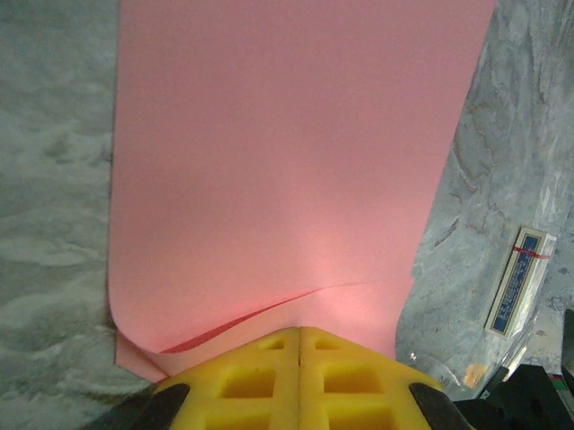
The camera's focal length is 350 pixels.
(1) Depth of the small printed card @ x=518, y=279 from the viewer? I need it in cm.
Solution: 27.0 centimeters
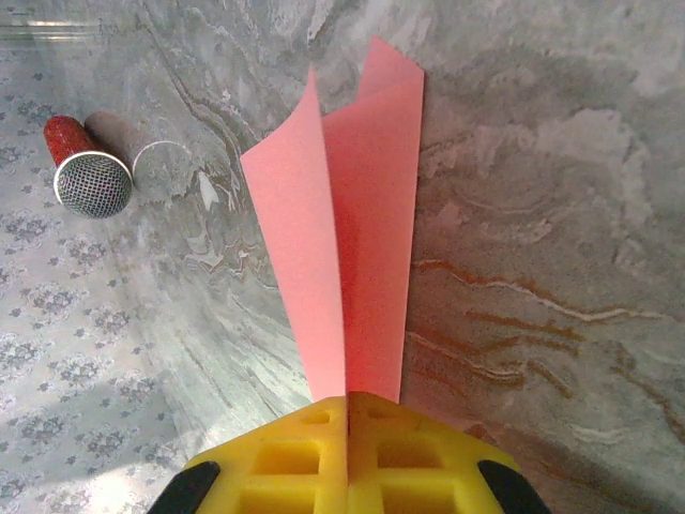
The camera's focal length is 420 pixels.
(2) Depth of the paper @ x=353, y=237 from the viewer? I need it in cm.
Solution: 10.2 centimeters
